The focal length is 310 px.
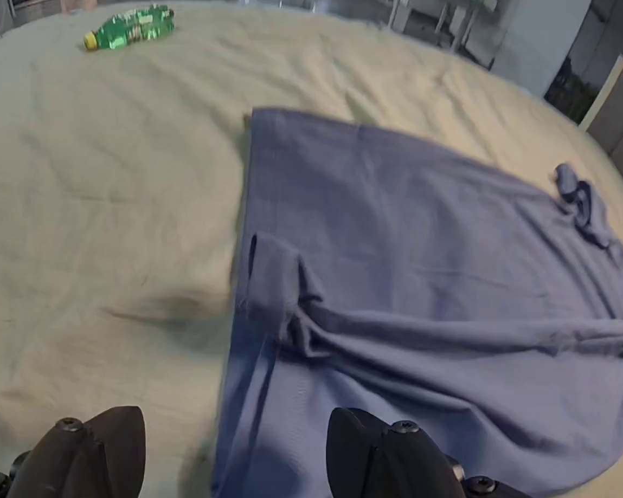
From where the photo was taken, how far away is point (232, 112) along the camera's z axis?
26.4 centimetres

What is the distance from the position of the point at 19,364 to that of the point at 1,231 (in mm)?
107

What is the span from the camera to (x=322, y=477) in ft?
0.397

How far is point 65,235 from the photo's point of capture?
15.3 cm

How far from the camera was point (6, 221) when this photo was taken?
0.472ft

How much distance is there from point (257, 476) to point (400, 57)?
0.660m

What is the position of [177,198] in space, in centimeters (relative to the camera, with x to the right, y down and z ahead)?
(-8.8, -3.6, 19.1)

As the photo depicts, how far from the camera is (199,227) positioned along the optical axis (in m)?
0.181

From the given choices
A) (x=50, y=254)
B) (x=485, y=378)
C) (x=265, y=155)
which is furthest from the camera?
(x=265, y=155)

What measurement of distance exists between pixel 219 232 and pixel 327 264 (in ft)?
0.225

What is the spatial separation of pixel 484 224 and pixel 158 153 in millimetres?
285

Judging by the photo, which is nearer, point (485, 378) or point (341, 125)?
point (485, 378)

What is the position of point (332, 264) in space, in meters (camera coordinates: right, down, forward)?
(0.013, 0.009, 0.190)

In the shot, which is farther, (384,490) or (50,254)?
(50,254)

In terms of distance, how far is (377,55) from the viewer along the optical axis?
0.492 m

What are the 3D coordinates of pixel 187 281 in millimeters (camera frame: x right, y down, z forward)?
(-67, 18, 159)

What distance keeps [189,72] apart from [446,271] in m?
0.335

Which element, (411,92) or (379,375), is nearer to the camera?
(379,375)

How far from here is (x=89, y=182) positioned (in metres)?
0.181

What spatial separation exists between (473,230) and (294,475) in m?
0.232

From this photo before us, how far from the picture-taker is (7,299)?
0.117m

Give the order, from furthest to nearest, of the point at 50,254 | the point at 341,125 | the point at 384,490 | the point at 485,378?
the point at 341,125 → the point at 485,378 → the point at 50,254 → the point at 384,490

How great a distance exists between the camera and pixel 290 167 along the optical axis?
0.233m
